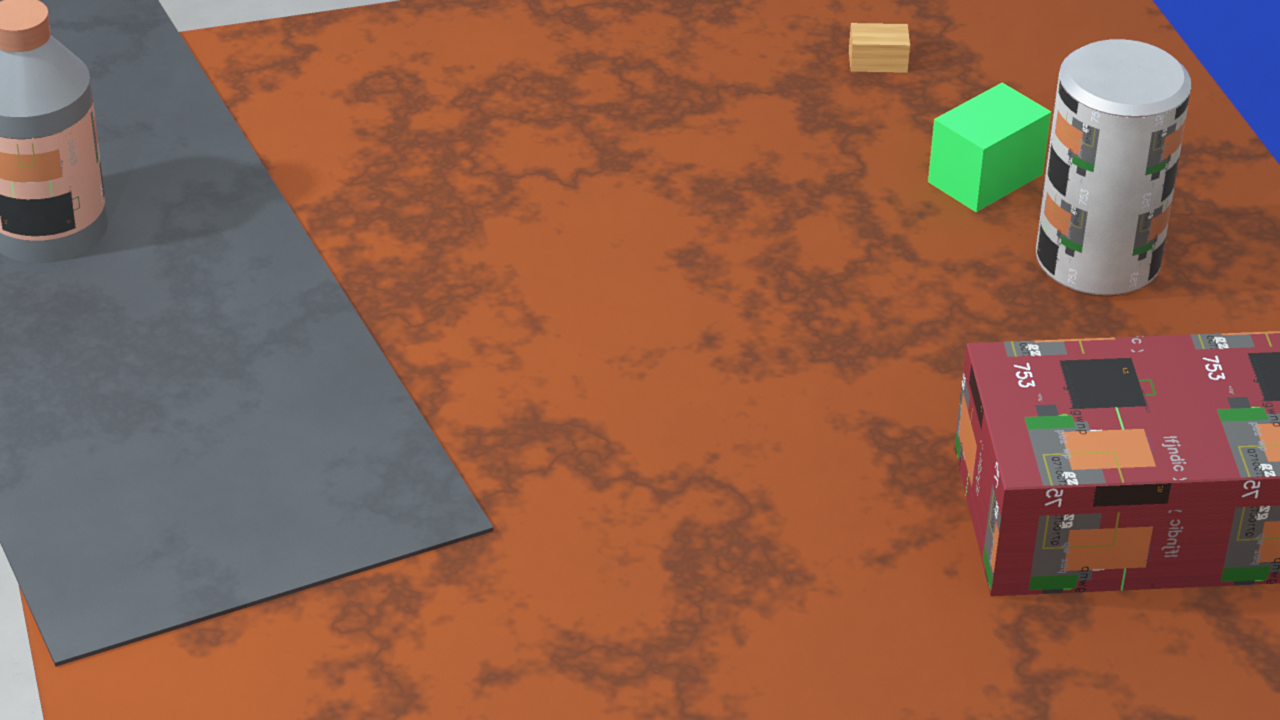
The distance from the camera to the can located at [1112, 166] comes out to 1.5 m.
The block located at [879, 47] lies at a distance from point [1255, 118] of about 1.0 m.
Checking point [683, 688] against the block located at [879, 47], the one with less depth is point [683, 688].
